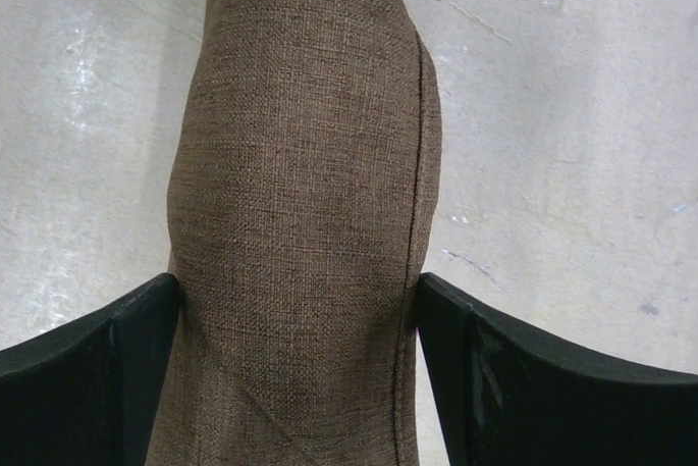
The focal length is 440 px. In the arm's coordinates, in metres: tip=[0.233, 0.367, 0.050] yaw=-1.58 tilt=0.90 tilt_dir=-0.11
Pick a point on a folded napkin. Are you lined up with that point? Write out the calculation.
Folded napkin: pixel (301, 180)
Going straight down, the gripper lands at: (298, 273)
Error right in the image ≈ -0.002 m
Error up in the image ≈ 0.028 m
Image right, in the arm's axes = (cos(yaw), sin(yaw)) = (cos(-1.58), sin(-1.58)) = (-0.009, -1.000)
Image up, in the arm's axes = (-sin(yaw), cos(yaw)) = (1.000, -0.009)
Move = error right × image right + error up × image up = -0.002 × (-0.009, -1.000) + 0.028 × (1.000, -0.009) = (0.028, 0.002) m
Goal = tip + move = (0.233, 0.367) + (0.028, 0.002) = (0.261, 0.369) m
Length of the move = √(0.028² + 0.002²) = 0.028 m
Lined up (within 0.02 m)? 0.028 ≥ 0.02, so no
